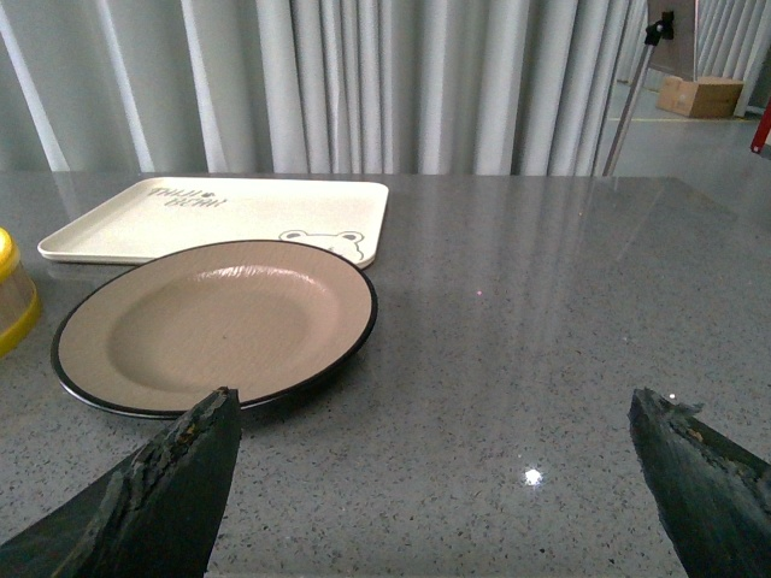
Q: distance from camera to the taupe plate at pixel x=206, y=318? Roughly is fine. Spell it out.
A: thirty-nine centimetres
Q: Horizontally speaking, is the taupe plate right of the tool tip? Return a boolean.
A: false
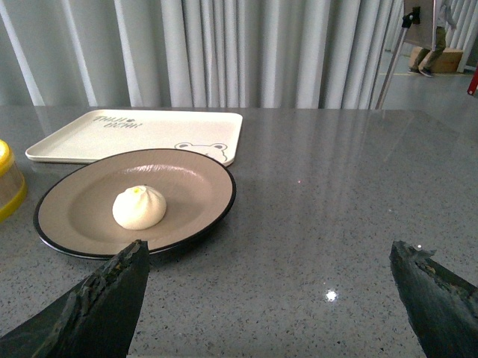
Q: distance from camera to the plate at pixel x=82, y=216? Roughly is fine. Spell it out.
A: thirty-four centimetres
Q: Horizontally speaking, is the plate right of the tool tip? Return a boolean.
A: false
